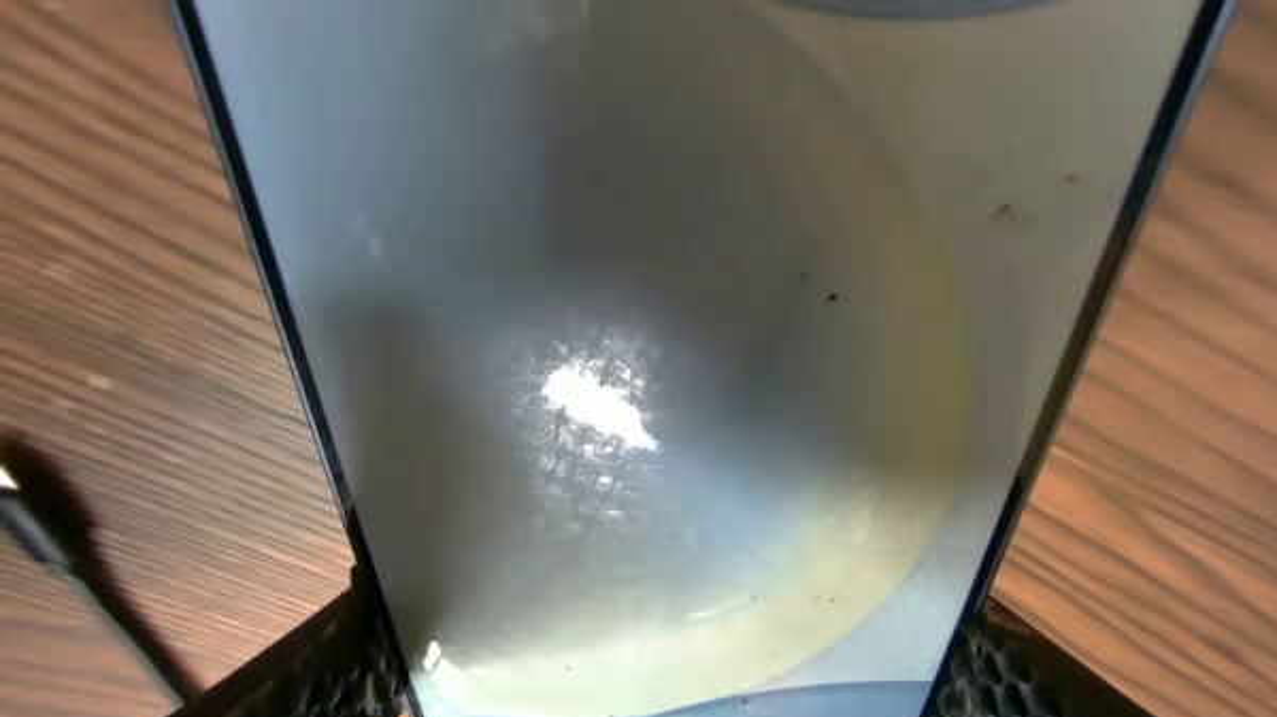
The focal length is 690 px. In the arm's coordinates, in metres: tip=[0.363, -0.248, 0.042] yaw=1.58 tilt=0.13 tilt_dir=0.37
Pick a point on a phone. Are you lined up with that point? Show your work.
Phone: at (692, 245)
Spot straight below the gripper: (675, 628)
Offset right in the image ≈ 0.002 m
Offset up in the image ≈ 0.057 m
Image right, in the arm's axes = (cos(yaw), sin(yaw)) = (cos(1.58), sin(1.58)) = (-0.009, 1.000)
Image up, in the arm's axes = (-sin(yaw), cos(yaw)) = (-1.000, -0.009)
Move = offset right × image right + offset up × image up = 0.002 × (-0.009, 1.000) + 0.057 × (-1.000, -0.009) = (-0.057, 0.001) m
Target = tip + move = (0.363, -0.248) + (-0.057, 0.001) = (0.306, -0.247) m
Distance to move = √((-0.057)² + 0.001²) = 0.057 m
Lined up (within 0.02 m)? 0.057 ≥ 0.02, so no
